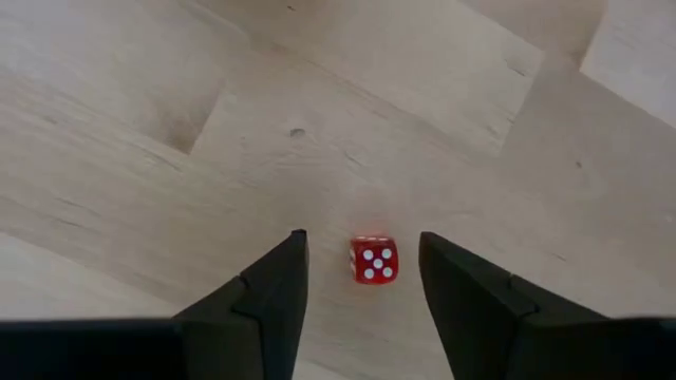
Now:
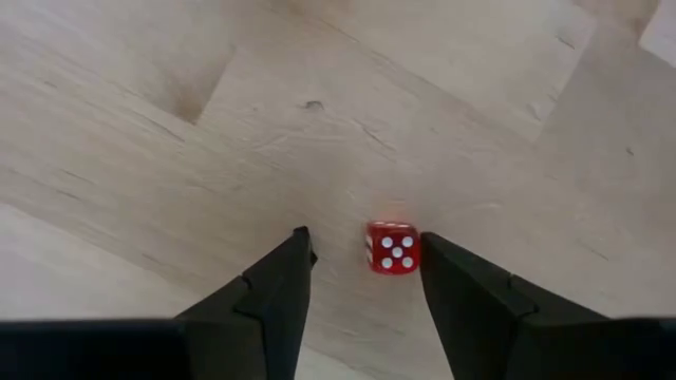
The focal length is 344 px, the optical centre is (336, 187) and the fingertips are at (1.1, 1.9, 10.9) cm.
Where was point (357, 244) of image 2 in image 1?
[341, 257]
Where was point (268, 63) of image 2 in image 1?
[255, 97]
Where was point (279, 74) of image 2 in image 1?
[265, 106]
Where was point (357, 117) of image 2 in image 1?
[337, 142]
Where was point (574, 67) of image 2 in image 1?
[527, 92]
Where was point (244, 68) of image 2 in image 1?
[232, 101]
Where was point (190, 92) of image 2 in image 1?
[184, 124]
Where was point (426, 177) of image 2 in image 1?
[401, 194]
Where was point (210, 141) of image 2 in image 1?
[203, 169]
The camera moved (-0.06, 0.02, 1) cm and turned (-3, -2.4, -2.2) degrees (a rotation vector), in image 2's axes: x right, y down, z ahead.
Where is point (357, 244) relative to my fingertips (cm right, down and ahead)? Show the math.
Same point in image 1: (341, 257)
Lens distortion: small
Corrected for the turn = (341, 257) rotated by (3, 2.4, 2.2) degrees = (353, 239)
Disparity in y = 239 - 244 = -5 px, too small to triangulate
Depth by eye: about 10.6 cm
Right of the camera = (x - centre x) * depth / focal length = (357 - 336) * 10.6 / 344 = 0.6 cm
Down from the camera = (y - centre y) * depth / focal length = (244 - 187) * 10.6 / 344 = 1.8 cm
Offset = (right, down, depth) - fingertips = (0.6, 1.8, 10.6) - (1.1, 1.9, 10.9) = (-0.5, -0.1, -0.3) cm
Between the fingers? yes
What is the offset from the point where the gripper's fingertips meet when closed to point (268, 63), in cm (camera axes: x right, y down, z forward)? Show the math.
Same point in image 1: (255, 97)
Lens distortion: small, but there's too little parallax to triangulate reliably
Depth by eye: about 10.0 cm
Right of the camera = (x - centre x) * depth / focal length = (268 - 336) * 10.0 / 344 = -2.0 cm
Down from the camera = (y - centre y) * depth / focal length = (63 - 187) * 10.0 / 344 = -3.6 cm
Offset = (right, down, depth) - fingertips = (-2.0, -3.6, 10.0) - (1.1, 1.9, 10.9) = (-3.1, -5.5, -0.9) cm
Between the fingers? no
